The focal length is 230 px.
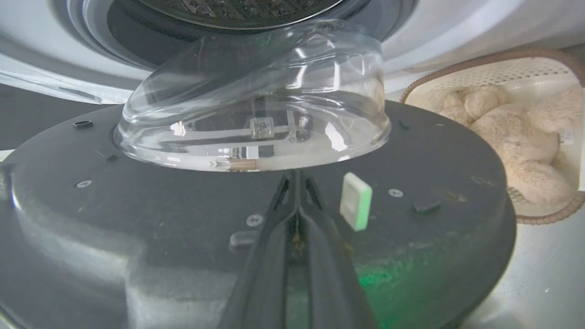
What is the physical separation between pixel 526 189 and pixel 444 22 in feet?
0.977

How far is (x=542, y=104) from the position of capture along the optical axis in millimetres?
333

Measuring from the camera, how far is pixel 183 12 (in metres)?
0.334

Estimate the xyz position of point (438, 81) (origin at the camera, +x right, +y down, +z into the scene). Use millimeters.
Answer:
(260, -143, 394)

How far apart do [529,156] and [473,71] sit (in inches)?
6.14

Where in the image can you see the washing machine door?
[256, 79]

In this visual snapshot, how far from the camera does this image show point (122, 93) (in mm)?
358

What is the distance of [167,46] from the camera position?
1.022 ft

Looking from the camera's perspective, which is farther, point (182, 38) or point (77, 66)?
point (182, 38)

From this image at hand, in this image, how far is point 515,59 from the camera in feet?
0.927

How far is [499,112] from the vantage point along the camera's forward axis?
372mm

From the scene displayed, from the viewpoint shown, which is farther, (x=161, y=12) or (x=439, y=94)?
(x=439, y=94)

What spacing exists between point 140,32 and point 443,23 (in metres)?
0.340

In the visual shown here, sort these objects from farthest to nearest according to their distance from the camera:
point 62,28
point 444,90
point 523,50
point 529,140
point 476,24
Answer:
point 444,90
point 529,140
point 523,50
point 476,24
point 62,28

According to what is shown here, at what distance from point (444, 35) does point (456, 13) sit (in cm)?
5.3

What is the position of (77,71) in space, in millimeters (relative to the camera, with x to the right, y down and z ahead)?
(-283, -118, 284)

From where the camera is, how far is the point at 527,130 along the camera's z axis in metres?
0.331

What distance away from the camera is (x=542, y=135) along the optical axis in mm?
323
